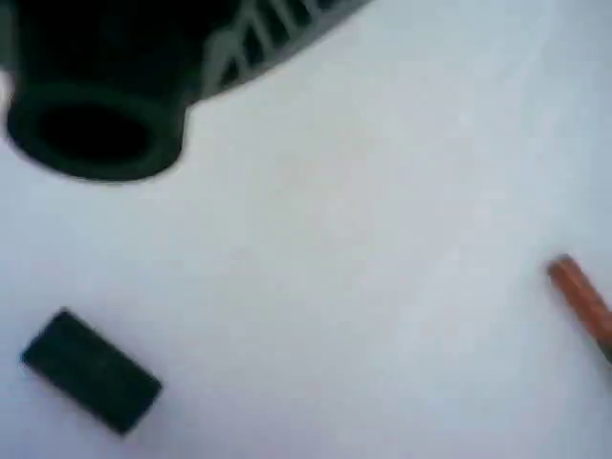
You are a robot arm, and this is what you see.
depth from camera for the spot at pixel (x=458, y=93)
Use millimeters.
286 millimeters
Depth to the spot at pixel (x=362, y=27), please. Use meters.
0.288 meters
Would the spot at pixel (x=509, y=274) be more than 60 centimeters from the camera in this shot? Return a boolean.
false
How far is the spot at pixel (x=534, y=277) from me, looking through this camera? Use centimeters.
28.2 centimeters
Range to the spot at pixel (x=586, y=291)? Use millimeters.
273 millimeters
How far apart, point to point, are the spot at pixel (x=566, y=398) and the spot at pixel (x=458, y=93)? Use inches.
8.3 inches
